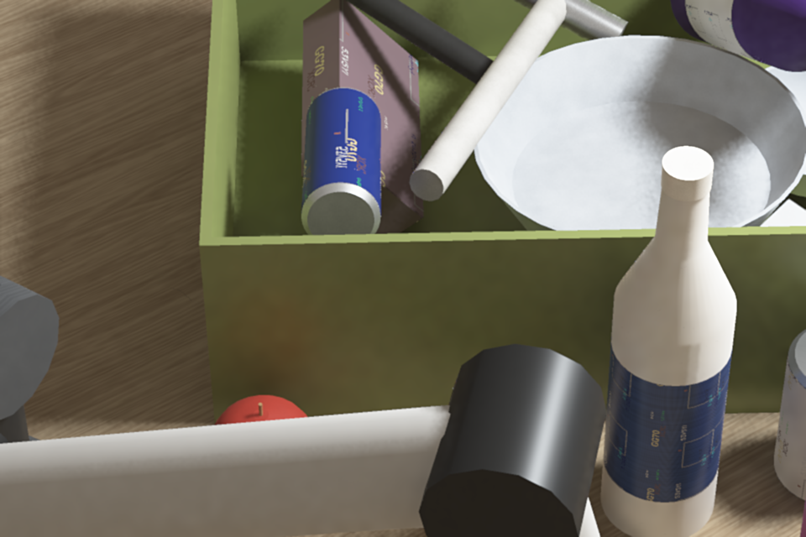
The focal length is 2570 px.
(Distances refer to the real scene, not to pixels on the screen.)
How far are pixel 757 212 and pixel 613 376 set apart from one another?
0.252 metres

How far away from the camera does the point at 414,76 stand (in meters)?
2.001

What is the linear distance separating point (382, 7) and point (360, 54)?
0.135 ft

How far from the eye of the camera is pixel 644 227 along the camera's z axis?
1.819 meters

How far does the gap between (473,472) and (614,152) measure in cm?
78.3

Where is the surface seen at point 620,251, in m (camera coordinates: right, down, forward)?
(0.141, -0.011, 1.675)

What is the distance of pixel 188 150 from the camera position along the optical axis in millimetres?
1989

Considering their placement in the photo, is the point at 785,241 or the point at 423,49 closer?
the point at 785,241

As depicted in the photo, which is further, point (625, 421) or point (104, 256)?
point (104, 256)

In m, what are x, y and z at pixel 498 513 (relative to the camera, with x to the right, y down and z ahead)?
(0.042, 0.109, 1.146)

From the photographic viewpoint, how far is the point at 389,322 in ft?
5.630

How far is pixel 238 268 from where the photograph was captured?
1.678m

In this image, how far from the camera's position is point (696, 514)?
1694mm

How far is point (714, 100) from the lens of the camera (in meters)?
1.909

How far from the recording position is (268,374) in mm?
1748

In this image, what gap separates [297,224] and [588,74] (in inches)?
9.64

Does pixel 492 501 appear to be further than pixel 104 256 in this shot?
No

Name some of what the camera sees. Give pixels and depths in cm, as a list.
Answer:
- can (342, 164): 172.8 cm
- bottle (669, 366): 158.6 cm
